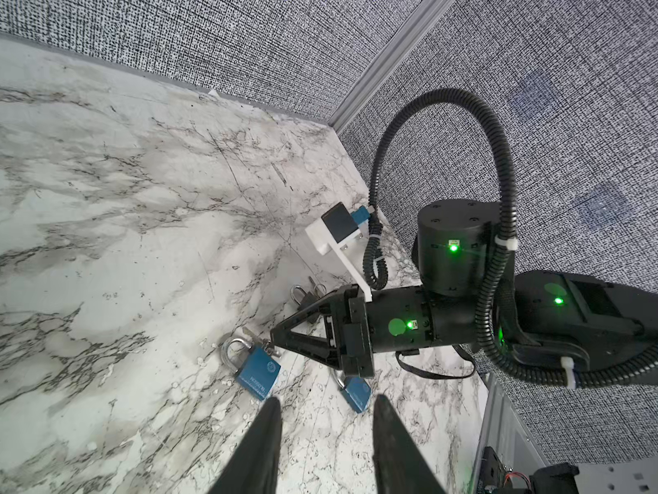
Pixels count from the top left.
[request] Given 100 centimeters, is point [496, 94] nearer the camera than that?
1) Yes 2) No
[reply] 1
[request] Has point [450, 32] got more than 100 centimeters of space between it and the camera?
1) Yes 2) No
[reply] 2
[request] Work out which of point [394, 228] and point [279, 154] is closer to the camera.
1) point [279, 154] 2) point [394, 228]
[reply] 1
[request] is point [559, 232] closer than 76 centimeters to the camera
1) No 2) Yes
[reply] 2
